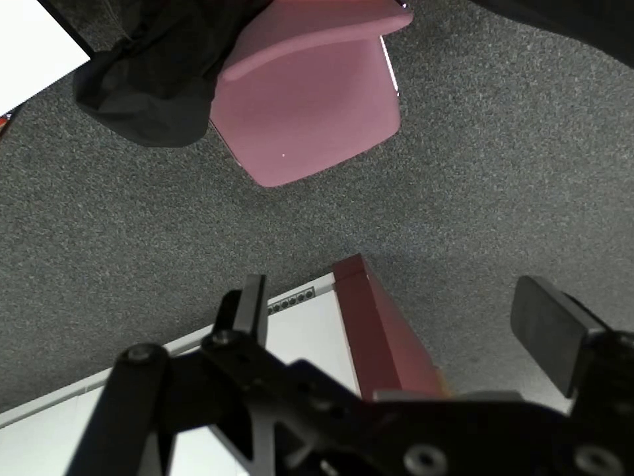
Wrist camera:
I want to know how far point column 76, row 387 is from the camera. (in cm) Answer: Close to 270.1 cm.
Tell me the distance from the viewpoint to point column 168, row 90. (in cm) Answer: 64.6 cm or so.
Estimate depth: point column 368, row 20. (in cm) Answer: About 64.6 cm from the camera.
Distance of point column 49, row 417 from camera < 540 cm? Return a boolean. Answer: True
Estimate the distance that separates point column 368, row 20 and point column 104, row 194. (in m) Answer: approx 1.420 m
